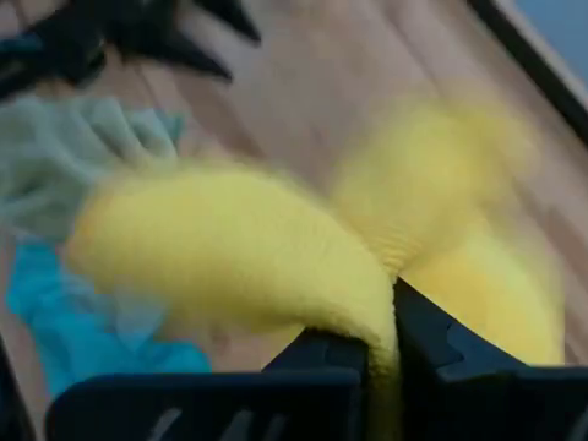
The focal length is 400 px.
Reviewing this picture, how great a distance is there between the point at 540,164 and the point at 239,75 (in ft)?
1.266

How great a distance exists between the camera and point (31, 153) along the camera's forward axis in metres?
0.498

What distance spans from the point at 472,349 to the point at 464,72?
1.588 ft

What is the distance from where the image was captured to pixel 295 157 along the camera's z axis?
488mm

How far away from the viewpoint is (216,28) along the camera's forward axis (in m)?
0.545

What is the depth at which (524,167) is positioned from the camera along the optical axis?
428 millimetres

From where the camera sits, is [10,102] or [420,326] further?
[10,102]

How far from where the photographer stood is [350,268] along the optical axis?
7.9 cm

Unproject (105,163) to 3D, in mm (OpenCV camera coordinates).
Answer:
(-228, -70, 510)

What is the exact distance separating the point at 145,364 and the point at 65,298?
4.96 inches

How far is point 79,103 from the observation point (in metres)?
0.523

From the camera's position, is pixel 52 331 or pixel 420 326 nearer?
pixel 420 326

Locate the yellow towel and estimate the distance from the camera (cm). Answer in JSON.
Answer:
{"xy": [359, 306], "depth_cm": 7.2}

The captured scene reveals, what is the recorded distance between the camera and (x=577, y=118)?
1.392ft

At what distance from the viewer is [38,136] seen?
507 mm

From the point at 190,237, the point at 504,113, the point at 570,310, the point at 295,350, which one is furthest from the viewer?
the point at 504,113

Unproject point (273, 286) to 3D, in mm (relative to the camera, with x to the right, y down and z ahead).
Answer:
(-4, 13, 77)

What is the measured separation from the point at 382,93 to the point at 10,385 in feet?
1.859
